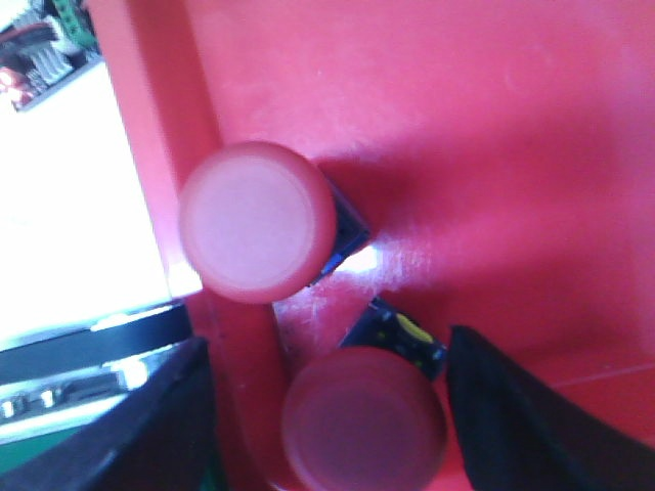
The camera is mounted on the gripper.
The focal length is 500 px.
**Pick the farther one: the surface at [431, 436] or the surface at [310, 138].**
The surface at [310, 138].

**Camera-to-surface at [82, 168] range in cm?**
Roughly 21.5 cm.

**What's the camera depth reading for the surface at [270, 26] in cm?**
Roughly 19.3 cm.

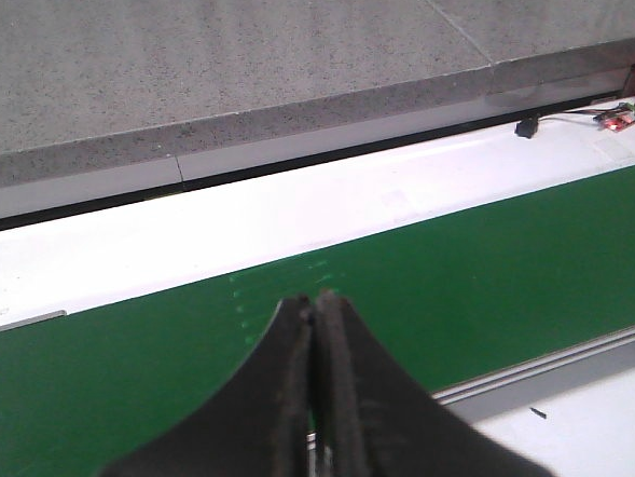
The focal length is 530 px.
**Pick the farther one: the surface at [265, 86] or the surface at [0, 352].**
The surface at [265, 86].

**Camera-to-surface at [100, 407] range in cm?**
Roughly 36.2 cm.

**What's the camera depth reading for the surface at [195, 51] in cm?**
Roughly 64.6 cm.

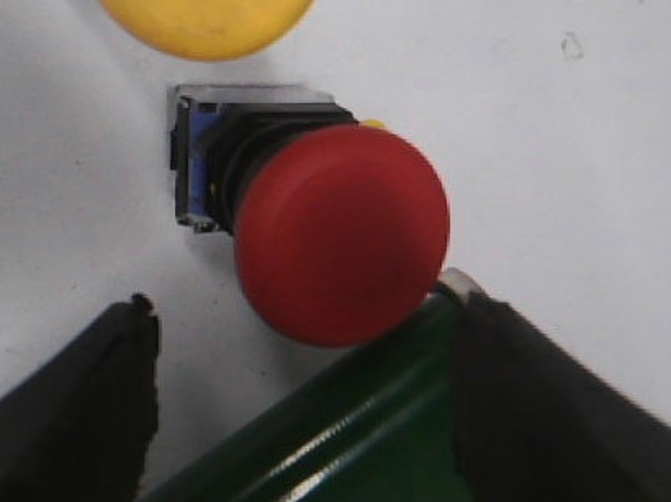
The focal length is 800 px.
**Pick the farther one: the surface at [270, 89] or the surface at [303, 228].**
The surface at [270, 89].

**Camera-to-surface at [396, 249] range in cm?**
Roughly 13.8 cm.

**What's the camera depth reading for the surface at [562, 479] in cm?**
Roughly 9.0 cm.

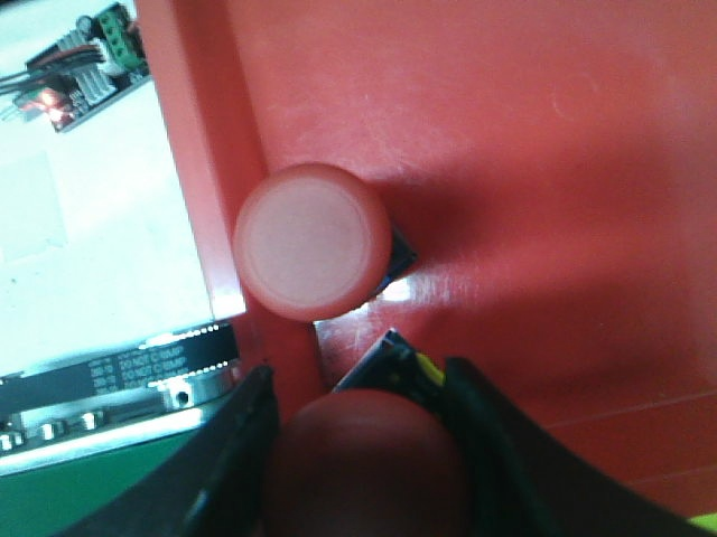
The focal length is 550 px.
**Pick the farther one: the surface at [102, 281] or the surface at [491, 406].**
The surface at [102, 281].

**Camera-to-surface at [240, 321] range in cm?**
Roughly 17.9 cm.

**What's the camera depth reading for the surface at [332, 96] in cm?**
Roughly 20.8 cm.

